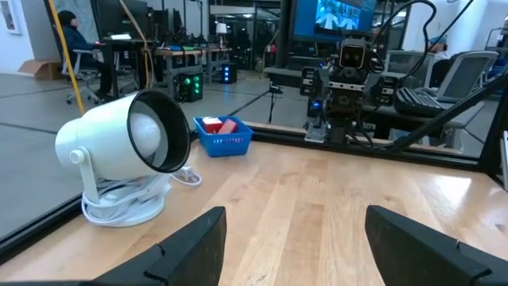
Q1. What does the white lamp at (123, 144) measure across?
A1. 14.7 centimetres

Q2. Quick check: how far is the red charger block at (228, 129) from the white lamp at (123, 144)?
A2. 37.8 centimetres

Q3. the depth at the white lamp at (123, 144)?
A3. 32.9 centimetres

